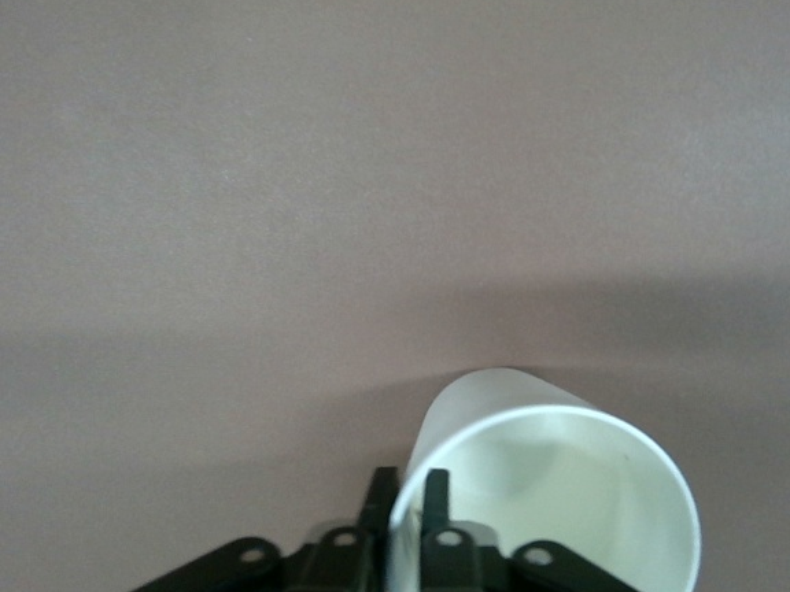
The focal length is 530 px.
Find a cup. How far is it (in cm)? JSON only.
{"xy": [543, 466], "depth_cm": 21.1}
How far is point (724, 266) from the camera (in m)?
0.20
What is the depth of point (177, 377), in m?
0.21
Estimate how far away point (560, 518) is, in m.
0.20
